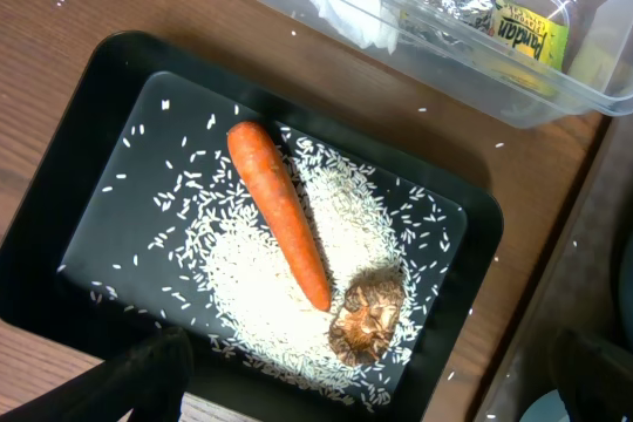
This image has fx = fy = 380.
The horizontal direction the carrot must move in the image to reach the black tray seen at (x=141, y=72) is left.
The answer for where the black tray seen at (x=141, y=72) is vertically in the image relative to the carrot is up.
